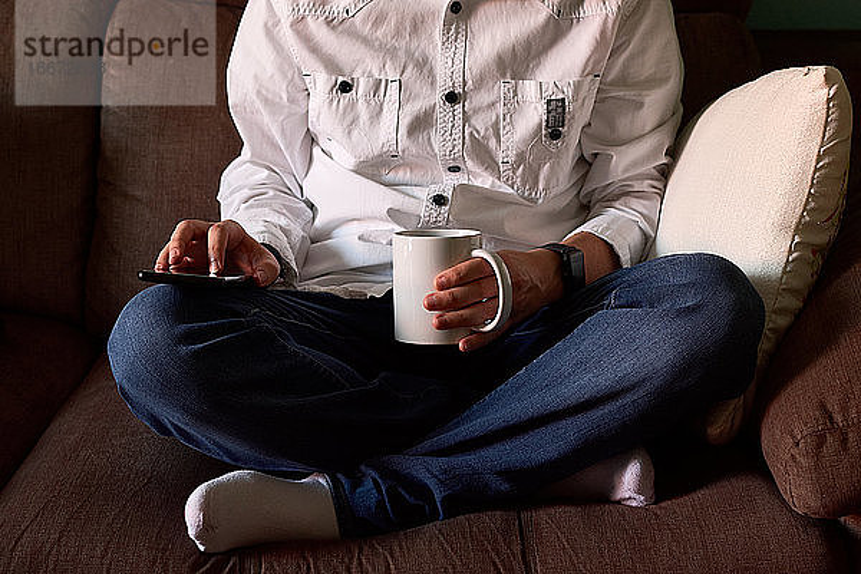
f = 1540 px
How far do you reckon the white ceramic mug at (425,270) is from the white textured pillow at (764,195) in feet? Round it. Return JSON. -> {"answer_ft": 1}
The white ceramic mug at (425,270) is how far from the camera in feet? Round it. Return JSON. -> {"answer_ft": 5}
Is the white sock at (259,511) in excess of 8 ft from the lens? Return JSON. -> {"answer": false}
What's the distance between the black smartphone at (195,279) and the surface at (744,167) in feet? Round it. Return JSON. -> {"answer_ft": 2}
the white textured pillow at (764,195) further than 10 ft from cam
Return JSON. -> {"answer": false}
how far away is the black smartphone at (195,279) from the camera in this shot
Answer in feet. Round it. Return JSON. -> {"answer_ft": 5}
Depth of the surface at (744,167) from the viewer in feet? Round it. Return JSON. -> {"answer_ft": 5}
